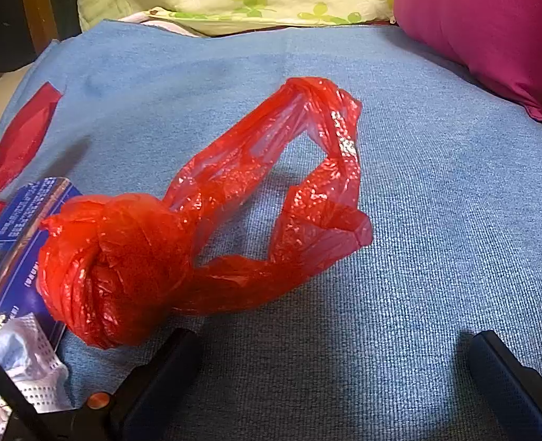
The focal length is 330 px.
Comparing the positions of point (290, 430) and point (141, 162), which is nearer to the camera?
point (290, 430)

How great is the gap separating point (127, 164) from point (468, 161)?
227 mm

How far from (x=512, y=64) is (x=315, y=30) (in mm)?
333

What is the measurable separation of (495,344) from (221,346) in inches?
3.75

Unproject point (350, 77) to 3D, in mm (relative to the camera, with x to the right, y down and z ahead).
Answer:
(67, -129, 266)

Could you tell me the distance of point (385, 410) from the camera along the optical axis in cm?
8.4

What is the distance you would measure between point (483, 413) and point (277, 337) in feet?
0.257

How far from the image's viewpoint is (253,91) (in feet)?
0.863

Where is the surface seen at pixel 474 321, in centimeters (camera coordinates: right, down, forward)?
(7.4, 3.7, 9.8)

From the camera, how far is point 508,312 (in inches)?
3.80

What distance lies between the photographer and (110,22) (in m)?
0.459

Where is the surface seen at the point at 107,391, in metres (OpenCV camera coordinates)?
(-0.068, 0.065, 0.104)

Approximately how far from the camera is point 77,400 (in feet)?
0.338

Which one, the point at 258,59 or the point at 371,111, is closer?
the point at 371,111

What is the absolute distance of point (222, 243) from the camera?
0.469 feet

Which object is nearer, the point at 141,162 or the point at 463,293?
the point at 463,293

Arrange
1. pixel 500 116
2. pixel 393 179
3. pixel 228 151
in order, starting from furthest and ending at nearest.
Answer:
pixel 500 116
pixel 393 179
pixel 228 151

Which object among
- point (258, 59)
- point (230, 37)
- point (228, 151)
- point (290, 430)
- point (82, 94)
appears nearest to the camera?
point (290, 430)

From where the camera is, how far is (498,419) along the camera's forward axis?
0.215 ft

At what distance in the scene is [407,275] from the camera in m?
0.117

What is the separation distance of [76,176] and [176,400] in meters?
0.209

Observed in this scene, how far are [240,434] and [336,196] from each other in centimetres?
8.3

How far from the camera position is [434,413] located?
0.079 metres
